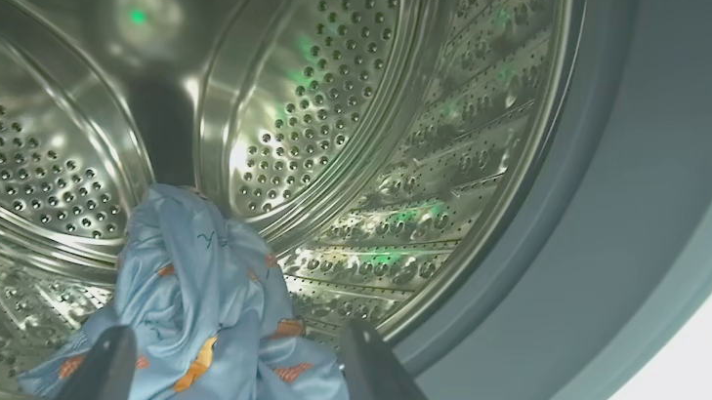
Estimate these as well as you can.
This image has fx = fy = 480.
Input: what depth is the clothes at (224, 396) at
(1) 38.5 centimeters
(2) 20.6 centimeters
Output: 2
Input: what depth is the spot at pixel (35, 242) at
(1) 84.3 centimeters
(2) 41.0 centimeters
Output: 2
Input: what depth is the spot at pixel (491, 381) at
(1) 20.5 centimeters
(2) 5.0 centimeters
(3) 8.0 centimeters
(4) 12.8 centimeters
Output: 1
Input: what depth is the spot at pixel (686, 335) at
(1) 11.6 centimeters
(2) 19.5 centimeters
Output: 2
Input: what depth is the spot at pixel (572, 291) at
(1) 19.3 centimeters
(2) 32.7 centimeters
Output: 1
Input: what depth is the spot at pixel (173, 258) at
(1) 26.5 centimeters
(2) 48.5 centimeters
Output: 1
